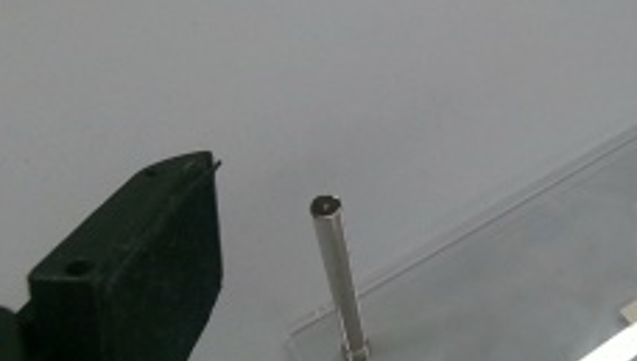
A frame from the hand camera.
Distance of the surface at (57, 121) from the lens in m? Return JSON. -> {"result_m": 0.248}
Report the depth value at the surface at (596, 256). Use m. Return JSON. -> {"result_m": 0.178}
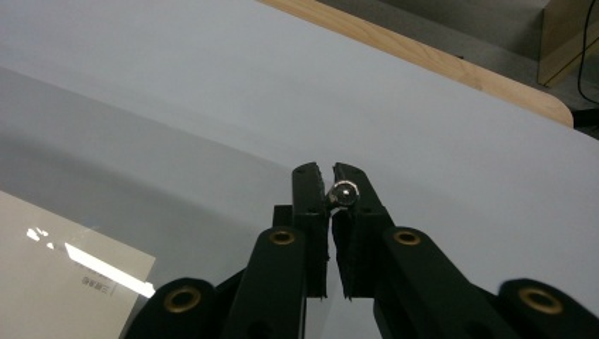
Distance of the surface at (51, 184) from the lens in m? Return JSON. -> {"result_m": 0.189}
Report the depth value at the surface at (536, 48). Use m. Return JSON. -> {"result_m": 1.308}
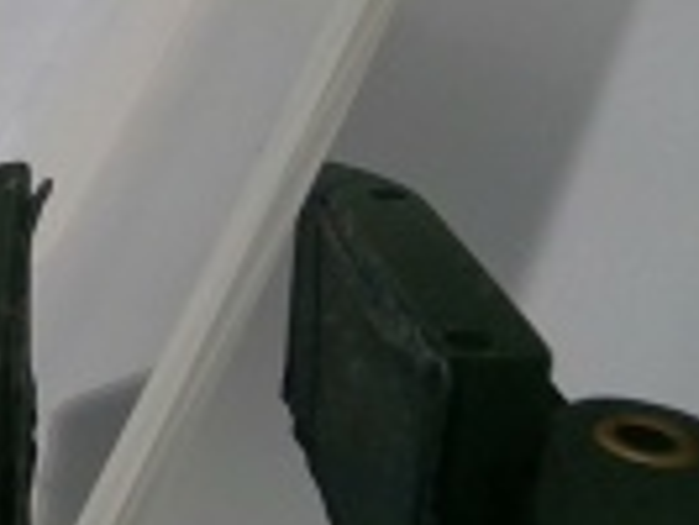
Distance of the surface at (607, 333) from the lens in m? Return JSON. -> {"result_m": 0.272}
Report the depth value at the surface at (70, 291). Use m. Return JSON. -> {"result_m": 0.302}
